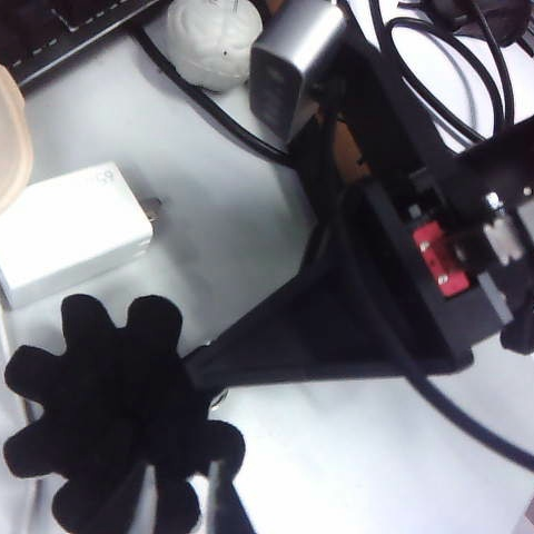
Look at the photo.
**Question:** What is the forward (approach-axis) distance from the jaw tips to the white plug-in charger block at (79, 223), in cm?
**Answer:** 13.9 centimetres from the fingertips.

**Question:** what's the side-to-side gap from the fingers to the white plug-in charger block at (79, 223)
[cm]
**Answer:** It comes to 5.9 centimetres to the left.

